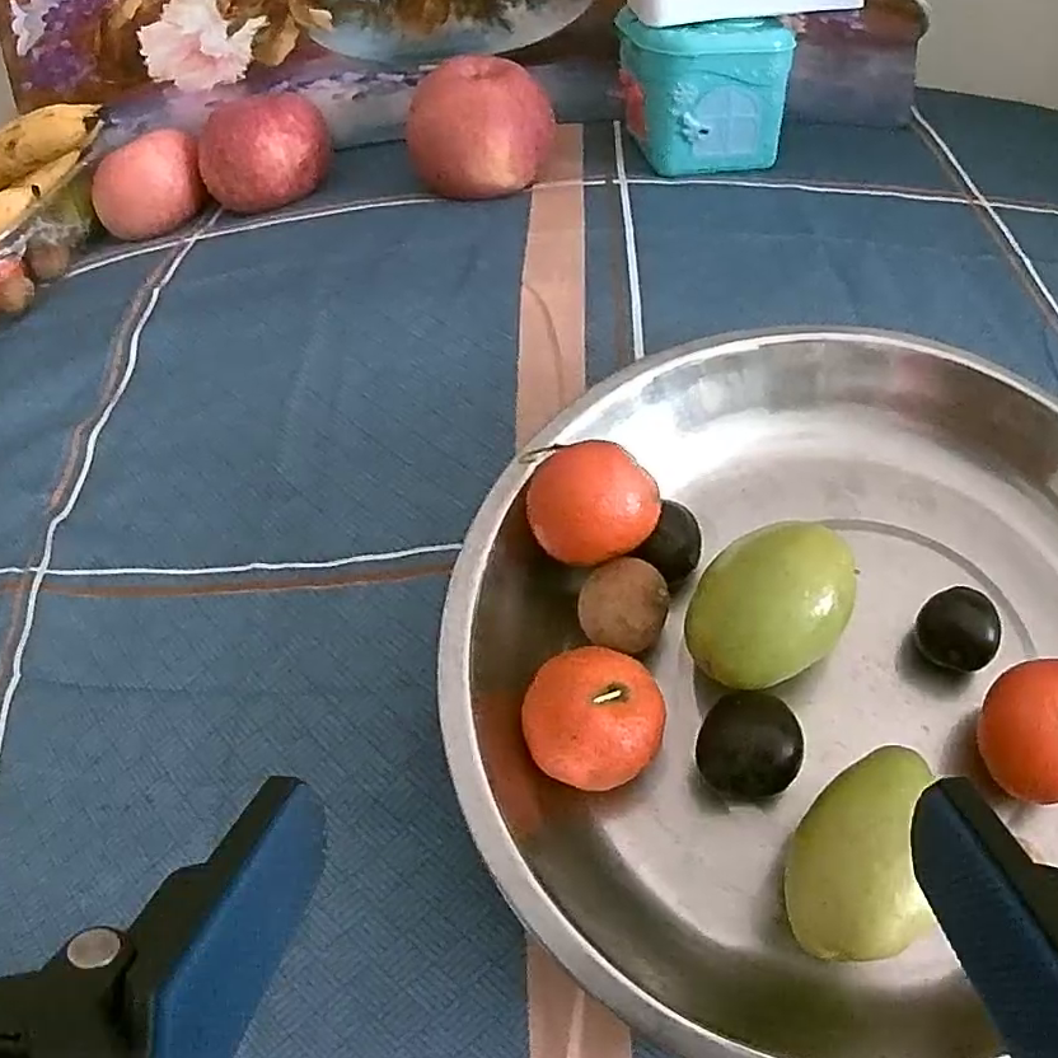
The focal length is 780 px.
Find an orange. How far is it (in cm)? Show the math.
Position in the image: (591, 710)
Edges: (524, 695), (660, 741)
Size in the image = sqrt((660 - 524)^2 + (741 - 695)^2) = 144 px
Real size ≈ 3.6 cm
Depth = focal length * real size / size in the image = 780 * 3.6 / 144 = 19.5 cm
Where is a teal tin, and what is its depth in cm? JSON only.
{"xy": [705, 90], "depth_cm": 33.3}
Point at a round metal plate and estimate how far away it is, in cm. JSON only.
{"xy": [951, 474], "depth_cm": 25.7}
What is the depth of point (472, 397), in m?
0.28
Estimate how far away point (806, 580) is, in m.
0.20
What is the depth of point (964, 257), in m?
0.33
